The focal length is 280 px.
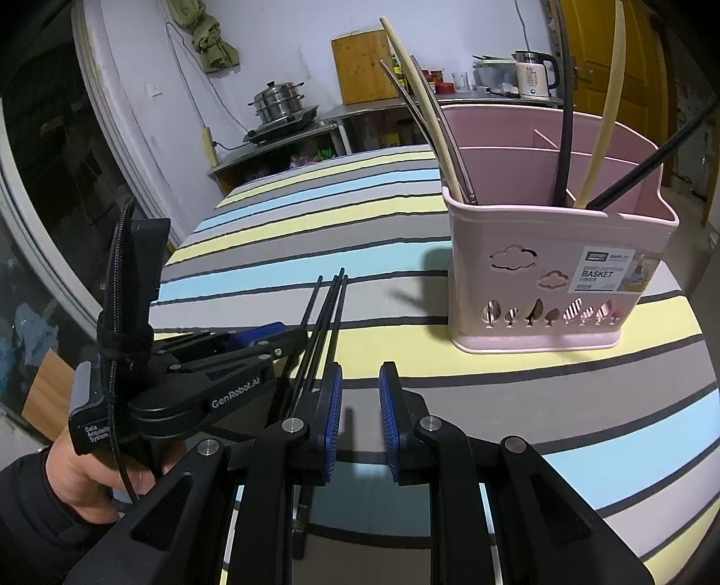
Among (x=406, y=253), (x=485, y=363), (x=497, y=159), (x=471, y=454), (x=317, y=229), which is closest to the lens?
(x=471, y=454)

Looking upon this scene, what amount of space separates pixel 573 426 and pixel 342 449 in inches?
5.71

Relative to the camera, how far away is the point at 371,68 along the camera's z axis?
1062 millimetres

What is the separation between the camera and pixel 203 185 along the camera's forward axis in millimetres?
1176

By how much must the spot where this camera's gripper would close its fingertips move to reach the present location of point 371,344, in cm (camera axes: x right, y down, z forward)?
(0.9, -0.7, 7.1)

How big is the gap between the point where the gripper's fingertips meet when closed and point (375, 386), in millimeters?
52

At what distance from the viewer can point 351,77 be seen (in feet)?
3.655

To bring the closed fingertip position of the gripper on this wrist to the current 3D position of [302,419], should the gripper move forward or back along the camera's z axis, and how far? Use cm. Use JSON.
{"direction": "back", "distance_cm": 4.7}

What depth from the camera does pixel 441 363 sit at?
0.578 feet

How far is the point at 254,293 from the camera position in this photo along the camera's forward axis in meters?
0.274

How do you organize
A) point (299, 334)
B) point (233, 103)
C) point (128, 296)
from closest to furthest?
1. point (128, 296)
2. point (299, 334)
3. point (233, 103)

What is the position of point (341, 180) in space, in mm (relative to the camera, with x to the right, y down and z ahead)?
(-27, -204, 431)

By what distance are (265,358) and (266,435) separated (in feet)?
0.223

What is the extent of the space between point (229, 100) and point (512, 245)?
1.853 meters

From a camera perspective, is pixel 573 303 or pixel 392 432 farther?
pixel 573 303

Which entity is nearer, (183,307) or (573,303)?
(573,303)

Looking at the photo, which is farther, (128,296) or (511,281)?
(511,281)

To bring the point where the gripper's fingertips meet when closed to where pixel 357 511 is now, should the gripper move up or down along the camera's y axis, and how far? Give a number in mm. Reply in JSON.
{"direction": "down", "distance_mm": 80}

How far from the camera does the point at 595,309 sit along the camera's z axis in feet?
0.405

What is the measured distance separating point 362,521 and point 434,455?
9.4 centimetres

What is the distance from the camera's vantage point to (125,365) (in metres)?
0.084

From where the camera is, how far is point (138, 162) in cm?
81.5

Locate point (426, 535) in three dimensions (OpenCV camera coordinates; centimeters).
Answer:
(3.6, 12.3, 10.6)

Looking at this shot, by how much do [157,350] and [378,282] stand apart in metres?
0.183

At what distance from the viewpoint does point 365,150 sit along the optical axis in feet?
4.332

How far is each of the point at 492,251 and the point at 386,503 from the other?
142mm

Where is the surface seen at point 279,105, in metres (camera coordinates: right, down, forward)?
(-0.374, -0.944, 1.038)
